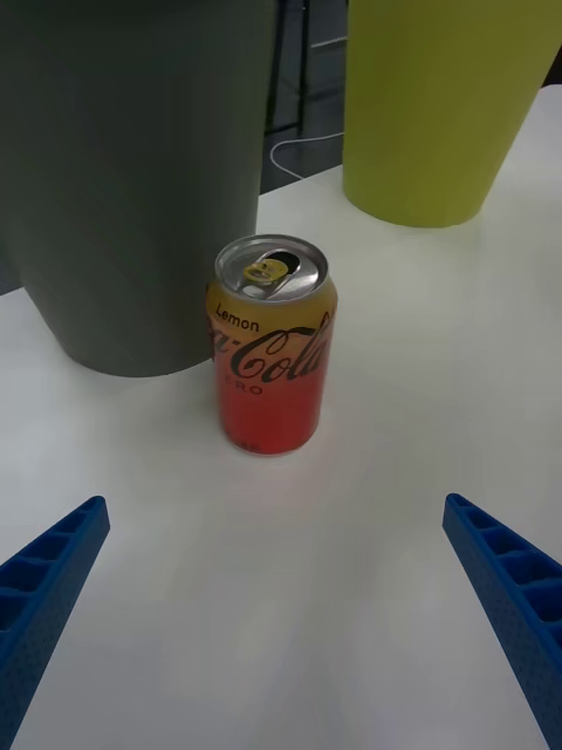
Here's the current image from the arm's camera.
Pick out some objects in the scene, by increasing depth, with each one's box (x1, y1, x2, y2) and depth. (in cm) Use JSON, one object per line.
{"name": "dark gray bin", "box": [0, 0, 273, 376], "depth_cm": 20.0}
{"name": "red soda can", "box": [207, 236, 337, 455], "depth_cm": 20.1}
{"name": "yellow-green bin", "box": [344, 0, 562, 226], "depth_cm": 37.1}

